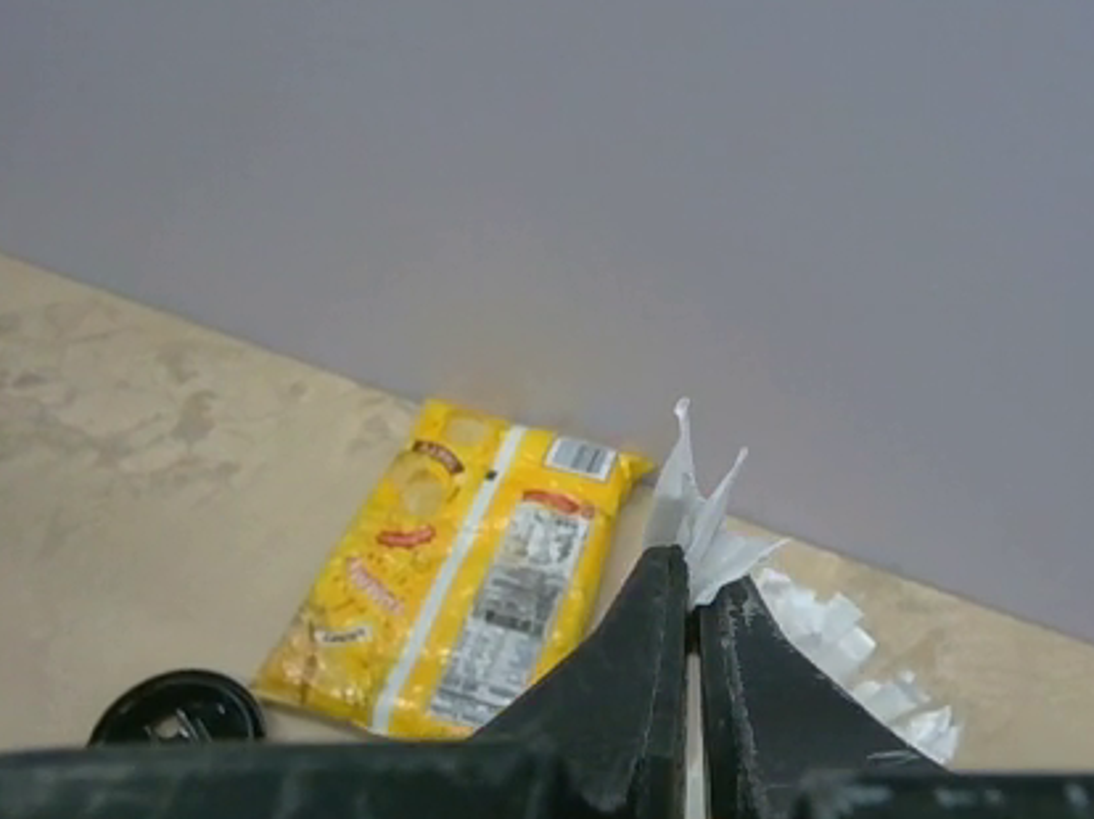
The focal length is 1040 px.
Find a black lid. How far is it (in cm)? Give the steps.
Location: (188, 706)
Edge pixels: (111, 707), (256, 703)
Apparent size = sqrt((256 - 111)**2 + (707 - 703)**2) = 145 px
Real size ~ 7.6 cm
Depth = focal length * real size / apparent size = 1040 * 7.6 / 145 = 54.5 cm
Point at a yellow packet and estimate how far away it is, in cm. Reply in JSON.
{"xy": [453, 595], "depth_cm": 62.6}
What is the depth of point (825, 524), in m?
0.696
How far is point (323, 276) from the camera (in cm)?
69.3
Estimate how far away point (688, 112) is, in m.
0.510
